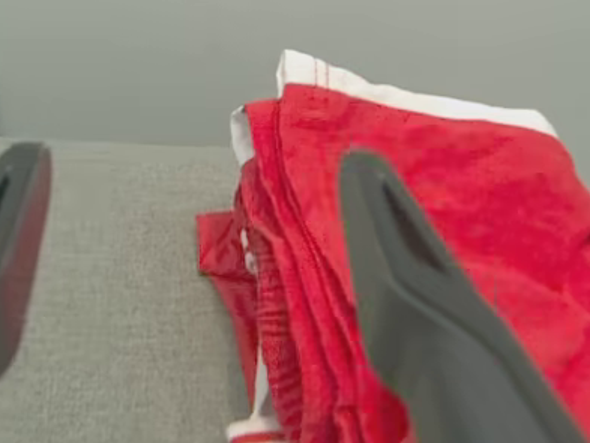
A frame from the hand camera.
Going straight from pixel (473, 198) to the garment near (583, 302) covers 0.055 m.
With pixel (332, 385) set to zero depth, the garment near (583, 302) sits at 0.077 m.
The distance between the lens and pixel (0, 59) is 0.608 m.
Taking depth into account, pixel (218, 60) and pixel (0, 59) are 0.192 m apart.
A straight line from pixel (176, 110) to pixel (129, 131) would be 0.050 m long.
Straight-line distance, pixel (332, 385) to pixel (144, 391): 0.079 m.
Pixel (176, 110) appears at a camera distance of 0.666 m.
